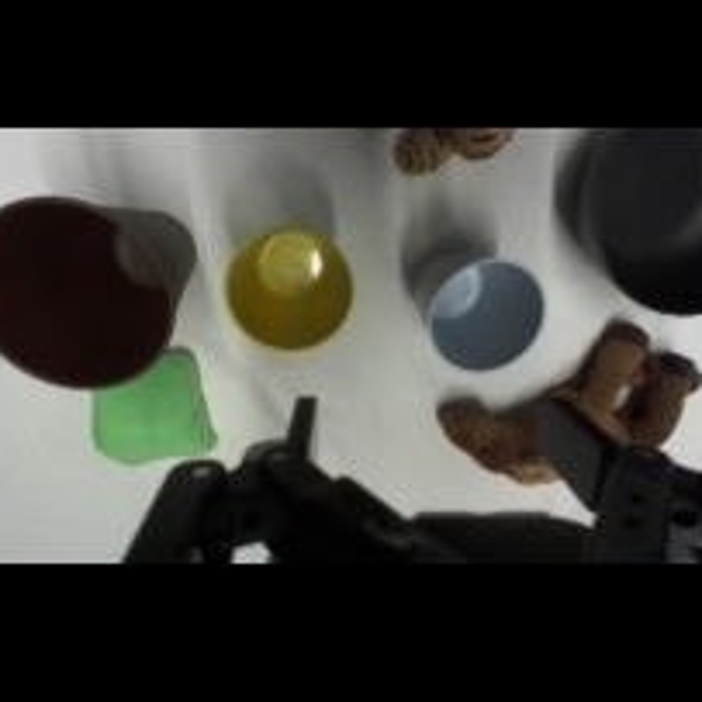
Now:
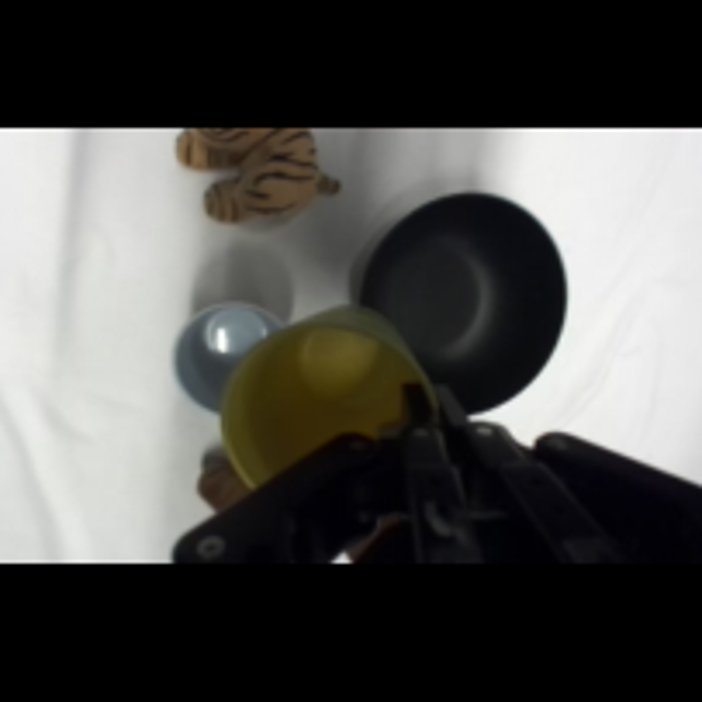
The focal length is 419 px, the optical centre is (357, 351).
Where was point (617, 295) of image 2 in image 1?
out of view
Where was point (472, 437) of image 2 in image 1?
on the gripper
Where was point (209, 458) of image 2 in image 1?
[442, 406]
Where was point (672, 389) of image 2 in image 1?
out of view
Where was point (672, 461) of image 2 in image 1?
out of view
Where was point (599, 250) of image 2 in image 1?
out of view
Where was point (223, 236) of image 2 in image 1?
[419, 191]
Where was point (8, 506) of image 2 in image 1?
hidden
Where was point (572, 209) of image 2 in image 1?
out of view
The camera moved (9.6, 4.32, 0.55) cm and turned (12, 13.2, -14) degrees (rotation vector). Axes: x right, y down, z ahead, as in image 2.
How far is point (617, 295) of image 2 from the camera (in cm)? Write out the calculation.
In image 1: out of view, so can't triangulate
Estimated depth ≈ 43.1 cm
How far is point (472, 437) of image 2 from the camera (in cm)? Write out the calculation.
In image 1: it moves with the camera, so can't triangulate
Estimated depth ≈ 11.5 cm
